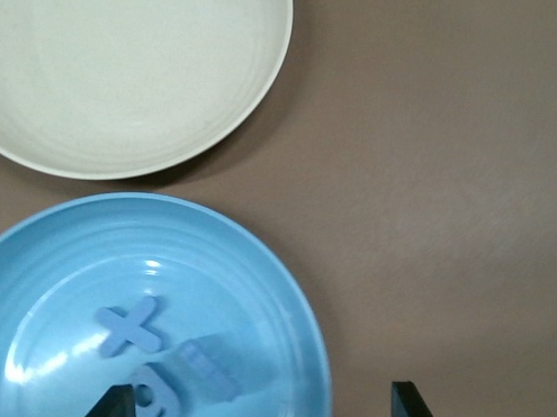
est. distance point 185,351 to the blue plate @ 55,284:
3.3 inches
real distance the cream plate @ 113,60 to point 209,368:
7.4 inches
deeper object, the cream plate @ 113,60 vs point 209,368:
The cream plate @ 113,60
